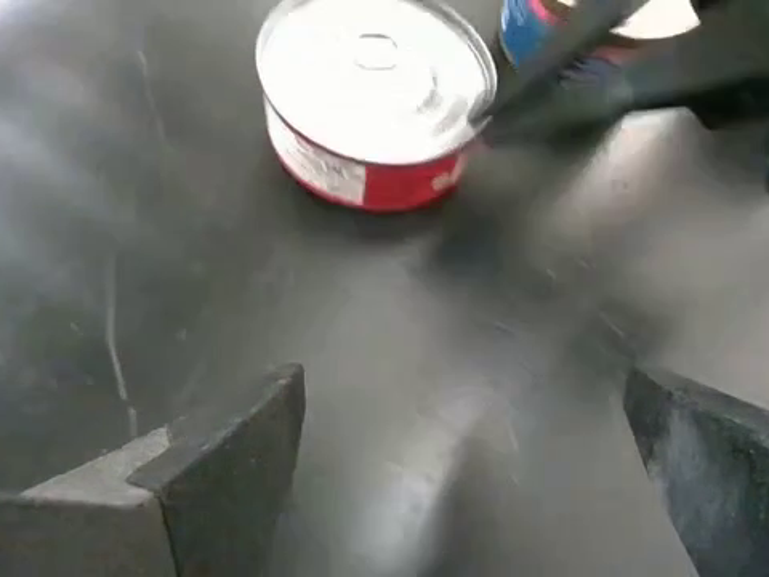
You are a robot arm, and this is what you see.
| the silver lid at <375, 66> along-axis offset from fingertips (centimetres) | 8.5 |
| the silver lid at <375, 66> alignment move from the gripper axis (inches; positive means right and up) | (-1.0, 2.6) |
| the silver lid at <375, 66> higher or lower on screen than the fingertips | higher |
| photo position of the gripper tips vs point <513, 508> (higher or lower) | higher |
